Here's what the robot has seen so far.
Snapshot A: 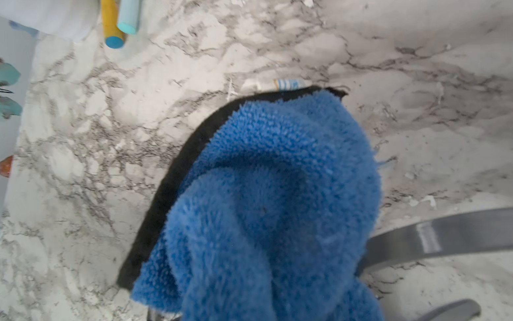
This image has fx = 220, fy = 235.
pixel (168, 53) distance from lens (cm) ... 28
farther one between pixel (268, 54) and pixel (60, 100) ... pixel (60, 100)
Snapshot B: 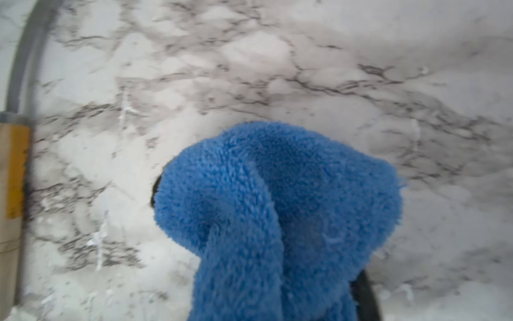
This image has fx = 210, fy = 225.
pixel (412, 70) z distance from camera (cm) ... 12
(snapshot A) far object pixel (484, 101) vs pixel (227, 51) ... pixel (227, 51)
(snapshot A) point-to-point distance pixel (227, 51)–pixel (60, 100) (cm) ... 36
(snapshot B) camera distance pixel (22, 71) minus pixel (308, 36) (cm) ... 3
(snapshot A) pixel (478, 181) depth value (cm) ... 16
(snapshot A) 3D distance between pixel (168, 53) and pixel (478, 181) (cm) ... 33
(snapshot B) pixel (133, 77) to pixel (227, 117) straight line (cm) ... 8
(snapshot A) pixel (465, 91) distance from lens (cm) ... 17
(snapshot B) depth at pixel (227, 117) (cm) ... 13
